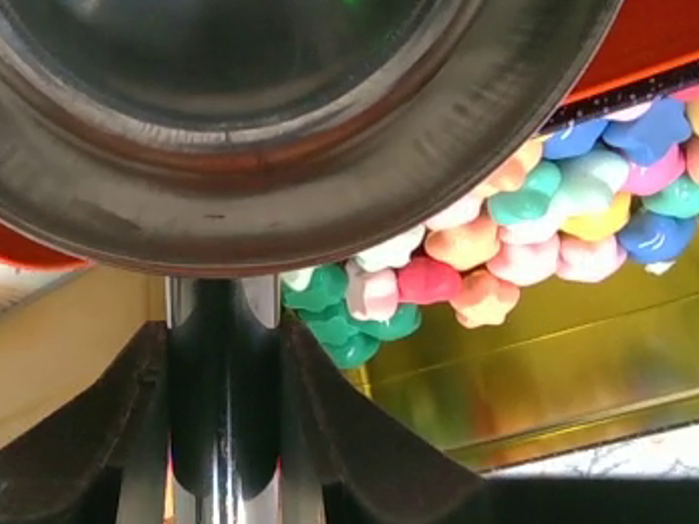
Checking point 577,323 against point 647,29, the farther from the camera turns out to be point 577,323.
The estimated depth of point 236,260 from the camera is 111 millimeters.
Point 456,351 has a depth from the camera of 320 millimeters.
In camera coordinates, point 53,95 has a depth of 106 millimeters.
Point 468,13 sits 111 millimeters from the camera.
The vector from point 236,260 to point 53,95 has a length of 35 millimeters.
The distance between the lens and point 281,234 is 111 millimeters.
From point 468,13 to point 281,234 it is 40 millimeters.
